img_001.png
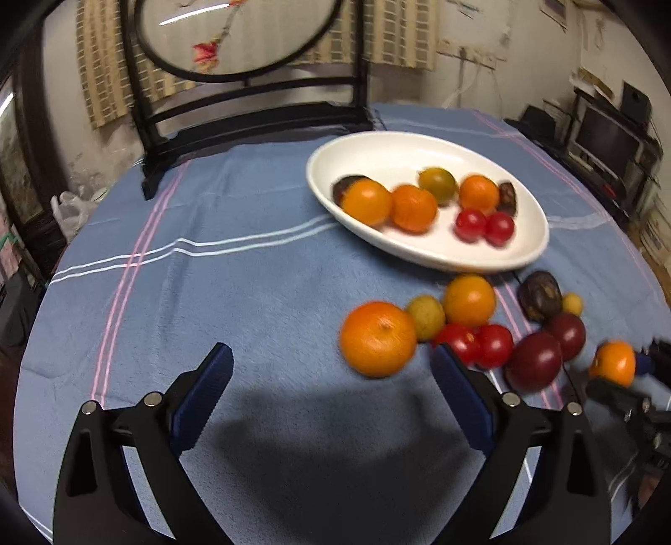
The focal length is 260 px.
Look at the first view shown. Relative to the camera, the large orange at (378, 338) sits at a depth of 12.6 centimeters.
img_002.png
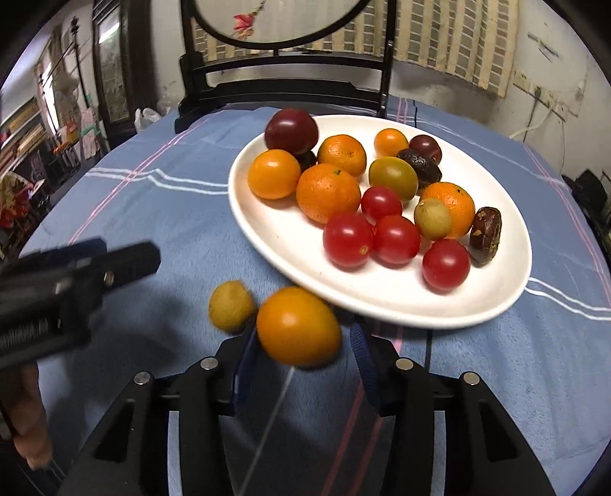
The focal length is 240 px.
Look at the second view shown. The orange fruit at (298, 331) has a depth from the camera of 9.5 centimeters.
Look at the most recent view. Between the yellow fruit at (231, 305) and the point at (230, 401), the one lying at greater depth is the yellow fruit at (231, 305).
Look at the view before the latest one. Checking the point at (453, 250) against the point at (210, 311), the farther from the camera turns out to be the point at (453, 250).
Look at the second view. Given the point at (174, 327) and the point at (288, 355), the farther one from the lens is the point at (174, 327).
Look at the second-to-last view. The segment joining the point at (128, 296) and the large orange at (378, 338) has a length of 21.0 centimeters.
